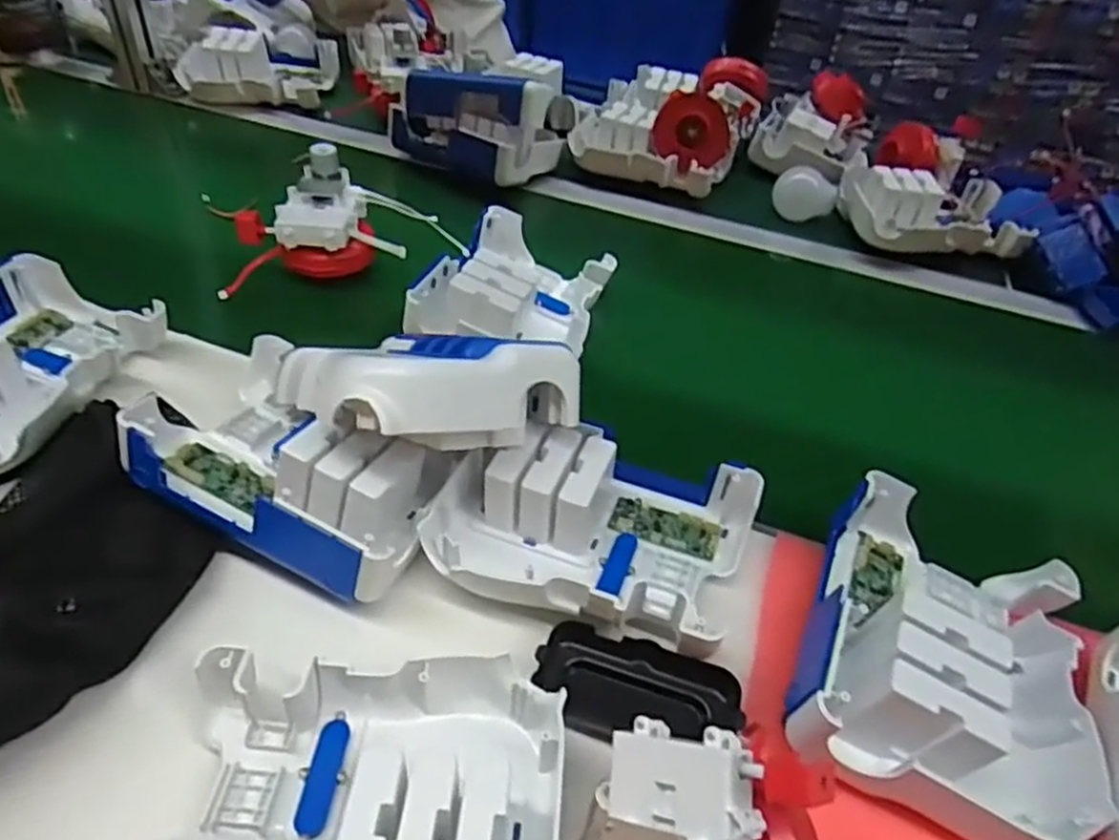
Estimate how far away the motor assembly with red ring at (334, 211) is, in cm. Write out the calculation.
Edges: (216, 295), (468, 247)
Real span: about 23.5 cm
Span in pixels = sqrt((468 - 216)^2 + (295 - 247)^2) = 257 px
Focal length: about 730 px
Distance = focal length * real span / span in pixels = 730 * 23.5 / 257 = 66.8 cm
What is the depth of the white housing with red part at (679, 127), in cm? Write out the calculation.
Edges: (571, 130), (753, 129)
Real span: about 23.5 cm
Span in pixels = sqrt((753 - 571)^2 + (130 - 129)^2) = 182 px
Distance = focal length * real span / span in pixels = 730 * 23.5 / 182 = 94.3 cm
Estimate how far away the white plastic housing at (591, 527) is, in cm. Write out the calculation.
Edges: (441, 487), (736, 571)
Real span: about 19.1 cm
Span in pixels = sqrt((736 - 441)^2 + (571 - 487)^2) = 307 px
Distance = focal length * real span / span in pixels = 730 * 19.1 / 307 = 45.4 cm
